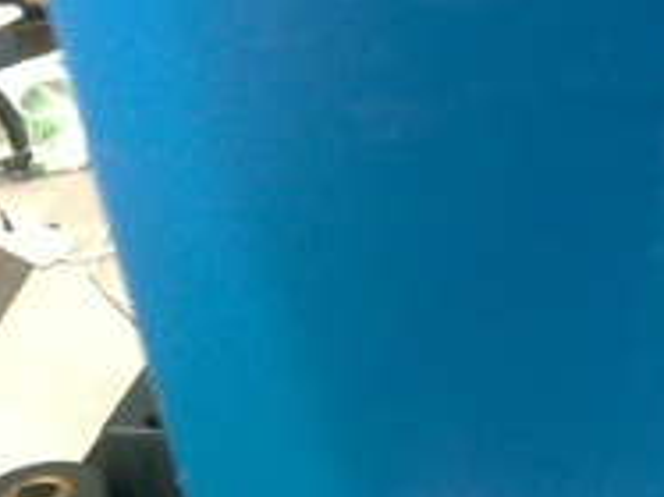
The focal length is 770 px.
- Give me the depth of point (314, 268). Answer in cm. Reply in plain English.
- Relative to the camera, point (314, 268) sits at a depth of 4.2 centimeters.
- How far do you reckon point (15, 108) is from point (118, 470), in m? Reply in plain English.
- The estimated distance from point (118, 470) to point (15, 108) is 2.711 meters.
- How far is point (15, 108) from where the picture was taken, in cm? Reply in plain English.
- Seen from the camera, point (15, 108) lies at a depth of 256.5 centimeters.
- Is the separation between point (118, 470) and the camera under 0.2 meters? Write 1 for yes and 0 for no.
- 1
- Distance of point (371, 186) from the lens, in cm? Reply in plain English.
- The estimated depth of point (371, 186) from the camera is 4.0 centimeters.
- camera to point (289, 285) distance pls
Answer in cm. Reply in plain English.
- The distance from the camera to point (289, 285) is 4.3 centimeters.
